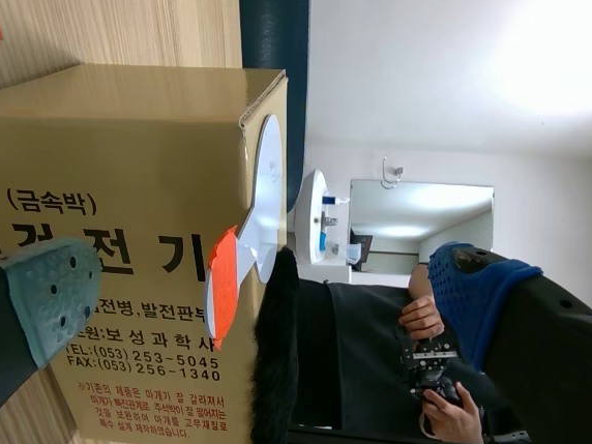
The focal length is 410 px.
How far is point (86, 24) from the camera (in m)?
0.204
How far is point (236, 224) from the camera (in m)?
0.136
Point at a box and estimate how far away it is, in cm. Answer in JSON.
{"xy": [128, 159], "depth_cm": 12.8}
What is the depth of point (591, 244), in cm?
243.8
